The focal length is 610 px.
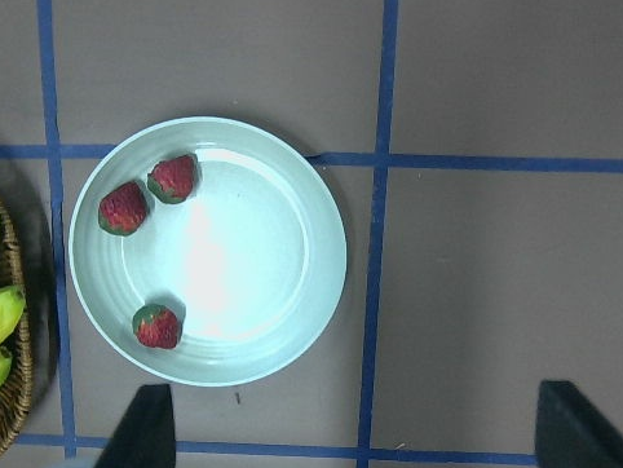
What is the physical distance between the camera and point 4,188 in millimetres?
448

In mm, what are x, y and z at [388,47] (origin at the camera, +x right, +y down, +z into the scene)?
(53, -129, 422)

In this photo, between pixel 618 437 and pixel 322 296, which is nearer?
pixel 618 437

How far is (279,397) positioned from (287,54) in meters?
0.259

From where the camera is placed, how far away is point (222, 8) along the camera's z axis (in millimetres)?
420

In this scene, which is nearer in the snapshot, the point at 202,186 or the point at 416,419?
the point at 202,186

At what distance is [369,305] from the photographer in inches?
18.04

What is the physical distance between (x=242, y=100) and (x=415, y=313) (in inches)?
8.00

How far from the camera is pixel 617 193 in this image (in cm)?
43.8

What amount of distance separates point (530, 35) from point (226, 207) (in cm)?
24.3

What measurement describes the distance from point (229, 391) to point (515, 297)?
0.761ft

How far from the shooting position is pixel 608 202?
43.9 centimetres

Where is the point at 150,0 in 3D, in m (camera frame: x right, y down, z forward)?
(-0.111, -0.161, 0.420)

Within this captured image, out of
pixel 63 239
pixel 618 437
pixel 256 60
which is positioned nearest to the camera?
pixel 618 437

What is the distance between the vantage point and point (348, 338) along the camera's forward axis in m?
0.464

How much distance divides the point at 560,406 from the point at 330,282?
31.0 cm

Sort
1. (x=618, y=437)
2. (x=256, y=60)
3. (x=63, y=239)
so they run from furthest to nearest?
(x=63, y=239)
(x=256, y=60)
(x=618, y=437)

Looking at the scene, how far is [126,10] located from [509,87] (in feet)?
0.892

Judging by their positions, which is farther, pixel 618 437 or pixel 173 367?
pixel 173 367

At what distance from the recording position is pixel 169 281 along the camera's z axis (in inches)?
17.76

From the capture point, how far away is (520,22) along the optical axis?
1.370ft

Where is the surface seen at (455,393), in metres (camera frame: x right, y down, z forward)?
(0.113, 0.125, 0.471)

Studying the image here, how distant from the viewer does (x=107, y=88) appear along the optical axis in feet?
1.418
